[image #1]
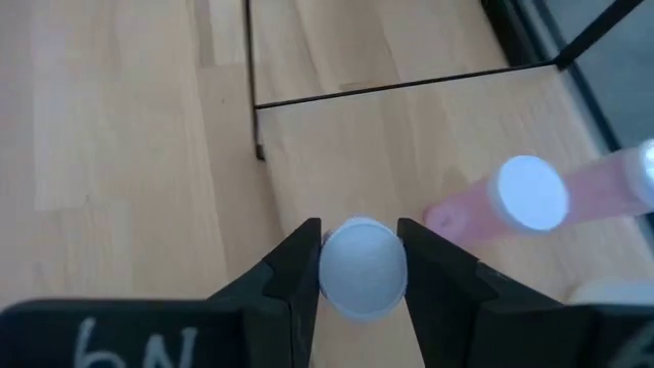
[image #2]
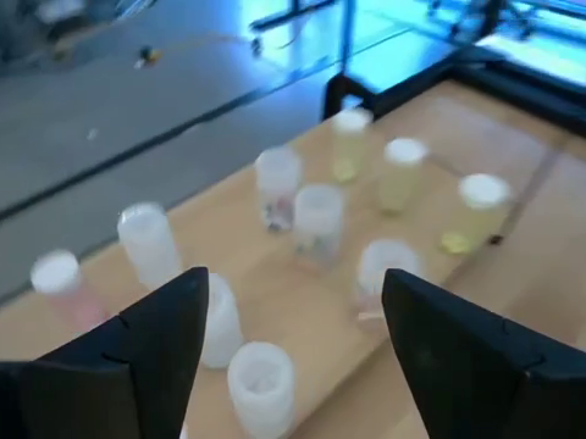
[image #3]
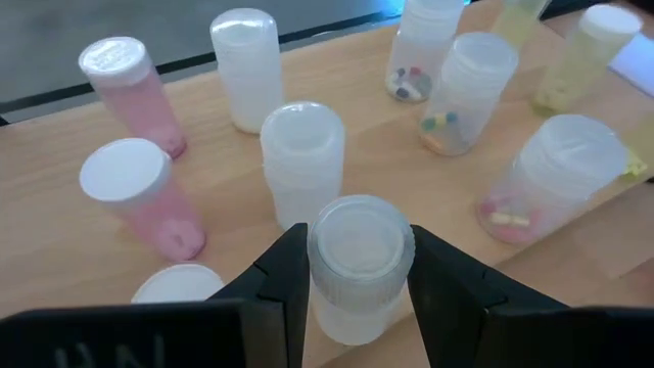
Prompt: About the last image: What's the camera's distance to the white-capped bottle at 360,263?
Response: I'd estimate 0.092 meters.

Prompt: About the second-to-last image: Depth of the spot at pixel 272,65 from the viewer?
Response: Roughly 2.438 meters from the viewpoint.

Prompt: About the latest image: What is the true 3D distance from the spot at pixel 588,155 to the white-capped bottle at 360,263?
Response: Looks like 0.102 meters.

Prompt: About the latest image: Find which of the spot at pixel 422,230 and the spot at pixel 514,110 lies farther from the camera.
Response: The spot at pixel 514,110 is farther.

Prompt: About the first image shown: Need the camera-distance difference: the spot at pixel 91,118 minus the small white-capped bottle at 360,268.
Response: Something like 0.110 meters.

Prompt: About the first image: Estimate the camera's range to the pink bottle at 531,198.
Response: 0.110 meters or so.

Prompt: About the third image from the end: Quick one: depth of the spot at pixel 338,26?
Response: 0.256 meters.

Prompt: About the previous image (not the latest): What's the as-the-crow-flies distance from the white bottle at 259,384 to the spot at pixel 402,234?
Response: I'd say 0.181 meters.

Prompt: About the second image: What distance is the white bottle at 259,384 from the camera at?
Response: I'd say 0.189 meters.

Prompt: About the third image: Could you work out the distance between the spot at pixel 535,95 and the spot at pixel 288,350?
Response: That's roughly 0.237 meters.

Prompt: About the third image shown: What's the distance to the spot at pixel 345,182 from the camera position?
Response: Approximately 0.186 meters.

